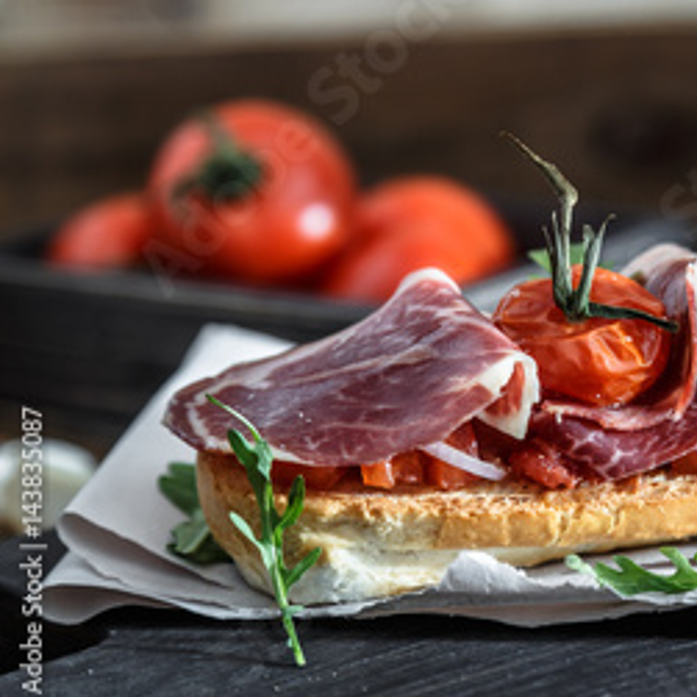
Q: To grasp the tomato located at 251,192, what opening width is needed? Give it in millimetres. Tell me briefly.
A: The tomato located at 251,192: about 50 mm.
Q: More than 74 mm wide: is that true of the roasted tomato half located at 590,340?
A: no
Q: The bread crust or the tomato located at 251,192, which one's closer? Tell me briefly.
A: The bread crust is the nearer one.
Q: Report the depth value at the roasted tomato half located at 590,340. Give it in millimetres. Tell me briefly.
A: Depth: 556 mm.
